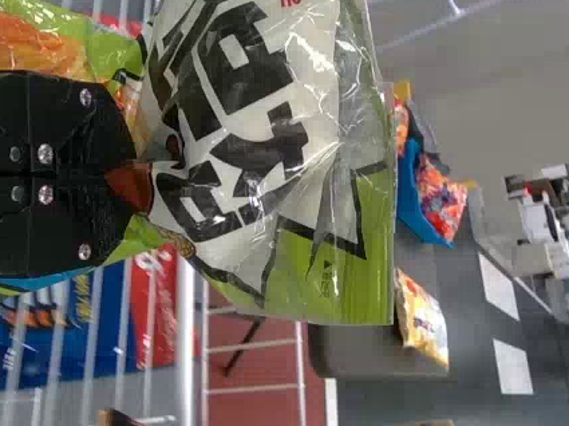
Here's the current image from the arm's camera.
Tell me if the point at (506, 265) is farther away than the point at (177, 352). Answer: Yes.
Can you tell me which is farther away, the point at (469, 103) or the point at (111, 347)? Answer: The point at (469, 103).
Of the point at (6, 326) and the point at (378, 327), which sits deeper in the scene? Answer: The point at (378, 327).
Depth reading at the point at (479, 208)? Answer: Around 584.3 cm.
